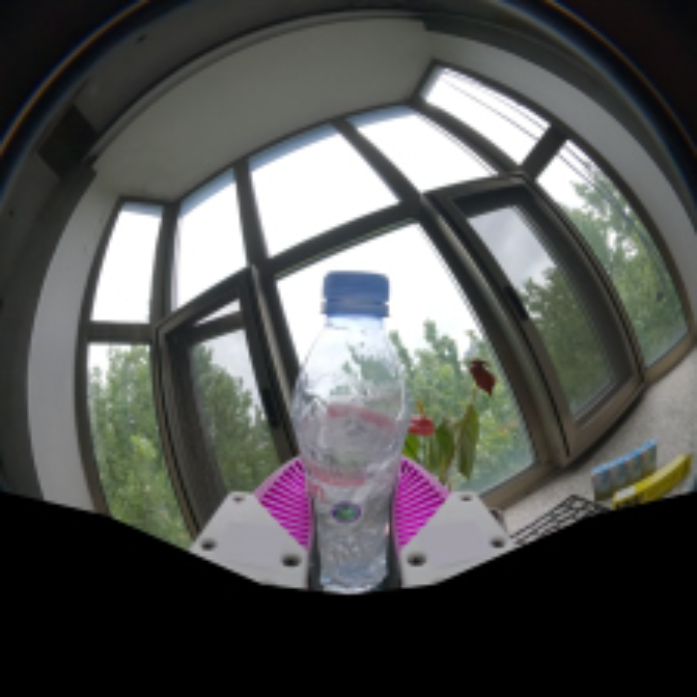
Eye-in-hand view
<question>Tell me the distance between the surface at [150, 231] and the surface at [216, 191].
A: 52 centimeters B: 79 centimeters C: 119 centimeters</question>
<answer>A: 52 centimeters</answer>
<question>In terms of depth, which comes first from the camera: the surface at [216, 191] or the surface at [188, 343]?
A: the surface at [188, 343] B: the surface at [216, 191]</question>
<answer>A: the surface at [188, 343]</answer>
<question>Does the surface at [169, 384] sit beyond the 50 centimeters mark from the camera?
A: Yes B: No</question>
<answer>A: Yes</answer>
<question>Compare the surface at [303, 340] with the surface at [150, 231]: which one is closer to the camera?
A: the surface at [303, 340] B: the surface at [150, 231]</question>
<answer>A: the surface at [303, 340]</answer>
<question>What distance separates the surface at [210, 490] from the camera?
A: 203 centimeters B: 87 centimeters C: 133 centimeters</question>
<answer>B: 87 centimeters</answer>
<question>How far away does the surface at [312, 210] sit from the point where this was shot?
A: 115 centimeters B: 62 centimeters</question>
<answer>A: 115 centimeters</answer>
